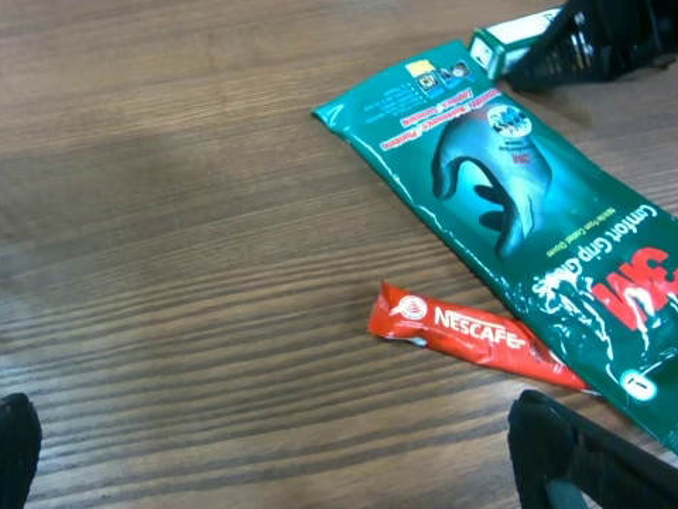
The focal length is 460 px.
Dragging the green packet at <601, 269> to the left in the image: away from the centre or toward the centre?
Toward the centre
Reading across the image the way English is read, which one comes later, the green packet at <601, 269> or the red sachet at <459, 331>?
The green packet
